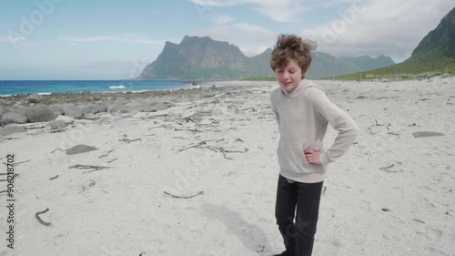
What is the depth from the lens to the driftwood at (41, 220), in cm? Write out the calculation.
Edge pixels: (47, 207), (47, 226)
Physical span across the line of sight ≈ 24.9 cm
Span in the image = 226 - 207 = 19 px
Focal length ≈ 260 px
Depth = focal length × physical span / span in the image = 260 × 24.9 / 19 = 340.7 cm
